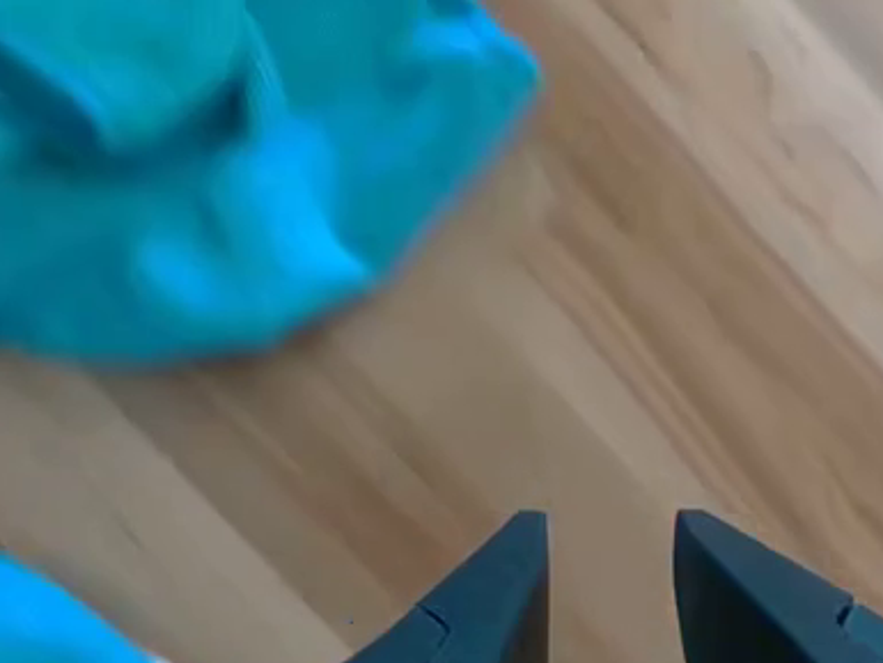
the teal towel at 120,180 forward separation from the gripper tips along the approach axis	9 cm
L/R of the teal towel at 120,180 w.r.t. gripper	left
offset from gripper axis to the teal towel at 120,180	left 11 cm, up 5 cm
